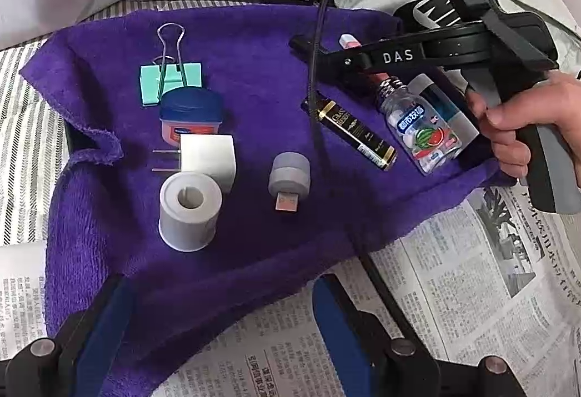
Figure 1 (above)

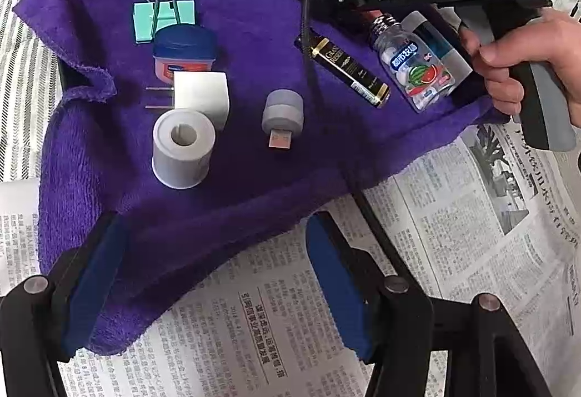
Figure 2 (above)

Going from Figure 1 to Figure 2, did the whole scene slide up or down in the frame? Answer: Up.
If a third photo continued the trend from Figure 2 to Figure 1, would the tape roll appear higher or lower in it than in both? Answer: Lower.
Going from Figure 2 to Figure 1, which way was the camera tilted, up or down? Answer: Up.
